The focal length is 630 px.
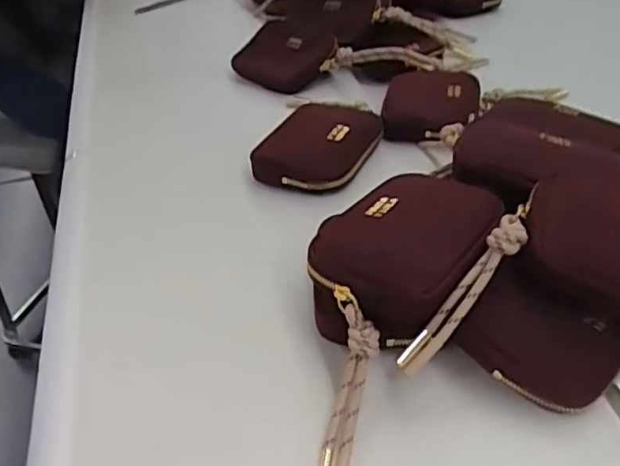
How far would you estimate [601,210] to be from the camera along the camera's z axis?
1.112 ft

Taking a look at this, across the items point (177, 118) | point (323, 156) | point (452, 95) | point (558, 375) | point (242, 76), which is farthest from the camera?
point (177, 118)

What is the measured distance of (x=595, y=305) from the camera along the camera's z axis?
0.316m

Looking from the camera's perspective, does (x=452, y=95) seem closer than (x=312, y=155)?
No

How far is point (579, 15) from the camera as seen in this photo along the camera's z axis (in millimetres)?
827

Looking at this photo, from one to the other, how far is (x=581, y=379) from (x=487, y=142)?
0.555 ft

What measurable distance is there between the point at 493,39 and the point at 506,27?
2.2 cm

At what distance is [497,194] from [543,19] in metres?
0.551

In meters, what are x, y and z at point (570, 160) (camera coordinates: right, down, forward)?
(0.162, -0.045, 0.390)

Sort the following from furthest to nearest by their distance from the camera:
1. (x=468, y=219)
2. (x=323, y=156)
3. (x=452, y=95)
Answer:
(x=452, y=95) → (x=323, y=156) → (x=468, y=219)

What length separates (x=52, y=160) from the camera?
3.447 ft

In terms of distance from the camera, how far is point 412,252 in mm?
332

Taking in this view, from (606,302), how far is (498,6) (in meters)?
0.596

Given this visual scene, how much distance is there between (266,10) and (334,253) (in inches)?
22.21

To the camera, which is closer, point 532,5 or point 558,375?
point 558,375

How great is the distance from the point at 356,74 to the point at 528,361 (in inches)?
16.06

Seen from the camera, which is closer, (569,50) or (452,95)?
(452,95)

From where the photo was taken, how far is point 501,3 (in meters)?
0.802

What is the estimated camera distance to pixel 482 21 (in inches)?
31.58

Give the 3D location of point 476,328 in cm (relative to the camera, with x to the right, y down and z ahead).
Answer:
(8.4, 4.8, 31.6)

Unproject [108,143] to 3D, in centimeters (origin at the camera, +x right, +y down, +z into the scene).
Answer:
(-27.8, -12.4, 86.4)

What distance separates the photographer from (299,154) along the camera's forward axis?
1.615 ft

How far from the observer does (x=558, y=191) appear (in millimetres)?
340
